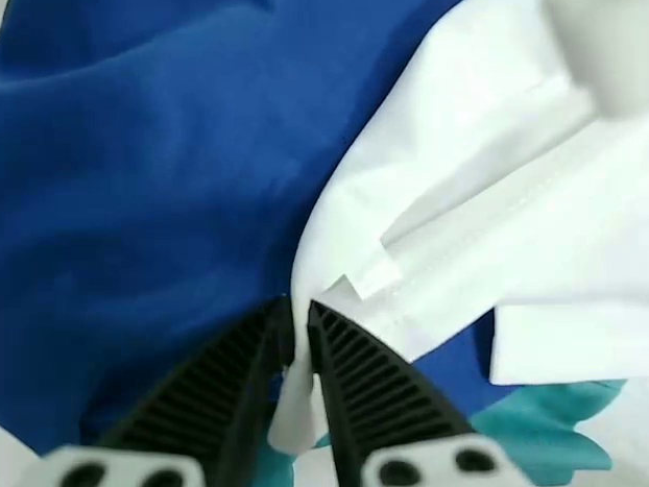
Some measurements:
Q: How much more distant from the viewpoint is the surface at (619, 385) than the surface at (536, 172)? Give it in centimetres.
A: Around 3.0 centimeters
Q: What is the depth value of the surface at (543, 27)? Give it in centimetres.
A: Around 14.2 centimeters
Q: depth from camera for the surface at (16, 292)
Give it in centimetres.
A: Around 13.1 centimeters
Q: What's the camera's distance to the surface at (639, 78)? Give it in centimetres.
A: Around 15.1 centimeters
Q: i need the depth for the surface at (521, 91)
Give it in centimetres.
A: Around 13.9 centimeters
